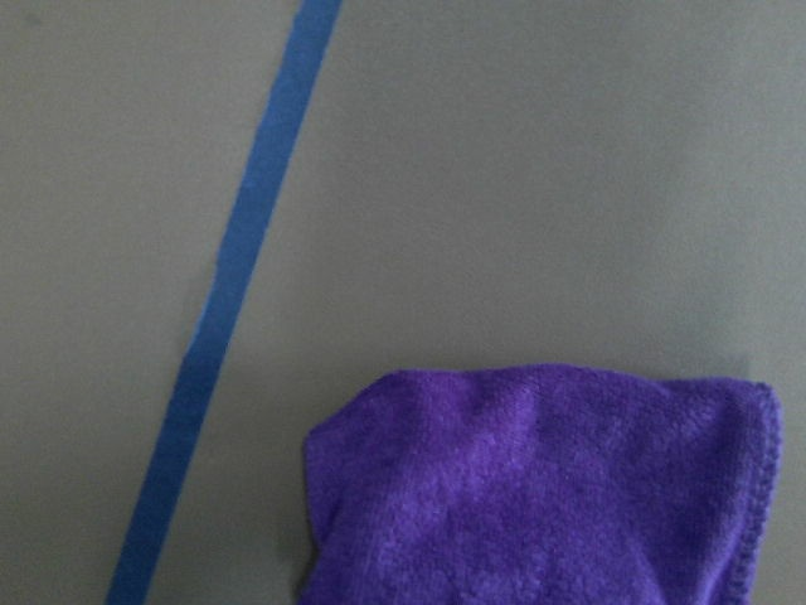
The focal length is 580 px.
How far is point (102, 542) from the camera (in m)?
0.16
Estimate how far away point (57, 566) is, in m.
0.16
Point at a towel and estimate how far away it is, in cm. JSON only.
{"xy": [556, 484], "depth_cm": 15.2}
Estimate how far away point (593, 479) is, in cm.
15.4
